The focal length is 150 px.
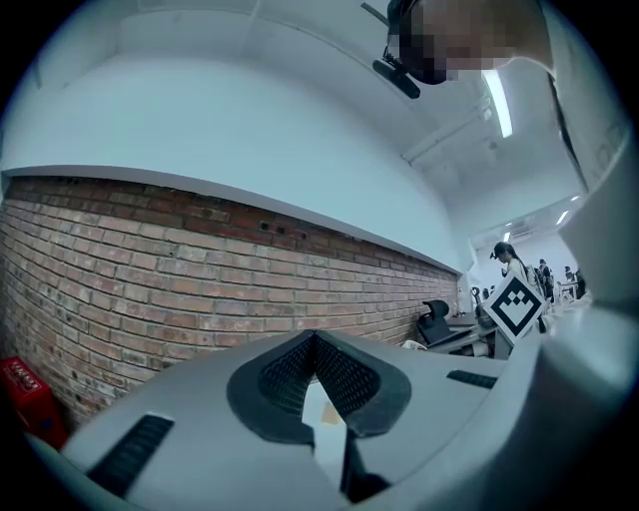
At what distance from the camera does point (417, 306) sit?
1.19 m

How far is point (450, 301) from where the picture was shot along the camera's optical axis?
1799mm

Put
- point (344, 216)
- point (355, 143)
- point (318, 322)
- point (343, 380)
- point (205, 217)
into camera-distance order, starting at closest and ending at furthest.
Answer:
point (343, 380) → point (205, 217) → point (318, 322) → point (344, 216) → point (355, 143)

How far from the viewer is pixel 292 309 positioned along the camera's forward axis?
0.62m

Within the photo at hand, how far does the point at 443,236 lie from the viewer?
1777 mm

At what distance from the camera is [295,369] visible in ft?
0.27

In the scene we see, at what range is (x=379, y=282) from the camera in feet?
3.19

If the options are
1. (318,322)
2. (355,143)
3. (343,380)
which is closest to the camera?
(343,380)

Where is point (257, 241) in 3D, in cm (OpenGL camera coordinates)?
(-27.0, 6.0, -62.3)

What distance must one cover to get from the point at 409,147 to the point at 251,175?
2215 millimetres

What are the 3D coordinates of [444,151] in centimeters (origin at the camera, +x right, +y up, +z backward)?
(202.0, 167.6, -171.2)

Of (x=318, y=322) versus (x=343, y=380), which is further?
(x=318, y=322)

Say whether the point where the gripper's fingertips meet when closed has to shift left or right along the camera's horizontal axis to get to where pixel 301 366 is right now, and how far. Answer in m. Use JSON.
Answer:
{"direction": "left", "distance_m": 0.020}

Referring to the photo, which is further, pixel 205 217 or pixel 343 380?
pixel 205 217

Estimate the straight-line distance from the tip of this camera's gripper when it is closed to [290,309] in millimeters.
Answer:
559

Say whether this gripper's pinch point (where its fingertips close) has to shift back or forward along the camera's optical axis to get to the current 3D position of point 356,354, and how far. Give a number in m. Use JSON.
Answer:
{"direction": "back", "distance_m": 0.039}

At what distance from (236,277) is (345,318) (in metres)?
0.57

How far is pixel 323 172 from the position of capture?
0.75 meters

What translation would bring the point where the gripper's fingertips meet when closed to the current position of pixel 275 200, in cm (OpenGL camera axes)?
(-18.3, 27.1, -45.4)

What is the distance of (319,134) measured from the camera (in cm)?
84.3

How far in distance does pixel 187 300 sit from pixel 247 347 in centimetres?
56.5

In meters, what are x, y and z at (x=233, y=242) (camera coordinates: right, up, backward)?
(-0.354, 0.053, -0.569)

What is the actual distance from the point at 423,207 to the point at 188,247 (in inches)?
83.29

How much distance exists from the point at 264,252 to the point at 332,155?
72.7 cm

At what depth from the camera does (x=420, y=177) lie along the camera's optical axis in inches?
75.87

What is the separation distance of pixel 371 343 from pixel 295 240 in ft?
2.19

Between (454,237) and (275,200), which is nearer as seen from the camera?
(275,200)
